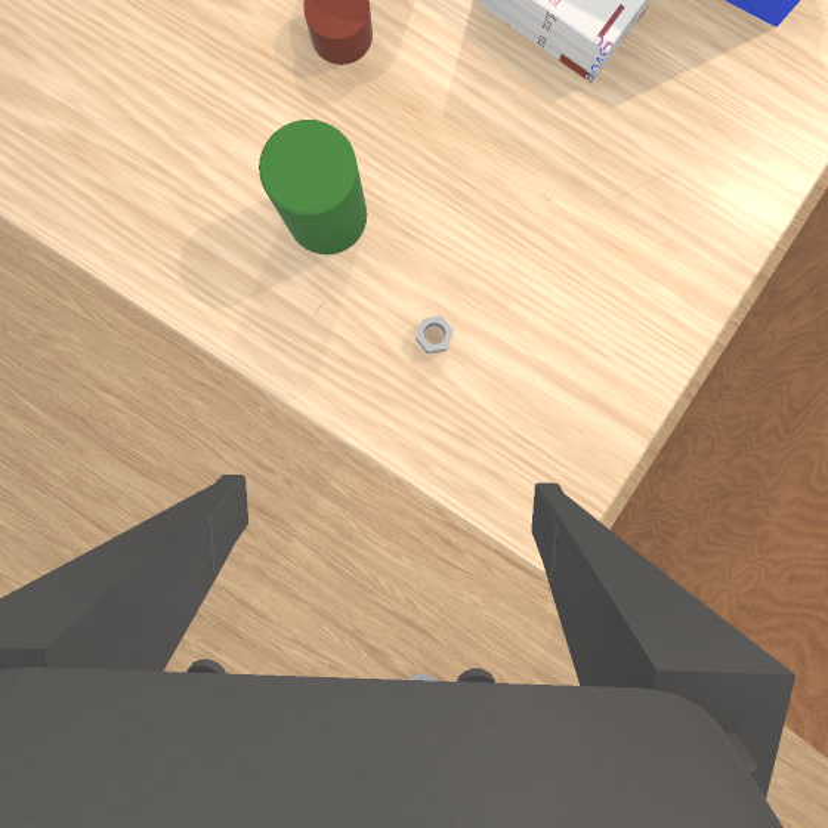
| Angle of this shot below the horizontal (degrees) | 88 degrees |
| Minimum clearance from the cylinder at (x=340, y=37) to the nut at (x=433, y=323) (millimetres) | 164 mm |
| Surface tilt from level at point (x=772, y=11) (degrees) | 90 degrees |
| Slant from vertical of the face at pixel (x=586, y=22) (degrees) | 89 degrees |
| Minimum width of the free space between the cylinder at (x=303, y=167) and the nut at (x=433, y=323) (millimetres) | 62 mm |
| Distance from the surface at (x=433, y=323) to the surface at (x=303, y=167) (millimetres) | 106 mm |
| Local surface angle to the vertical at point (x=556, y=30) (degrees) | 0 degrees |
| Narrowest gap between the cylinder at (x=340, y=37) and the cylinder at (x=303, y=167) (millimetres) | 69 mm |
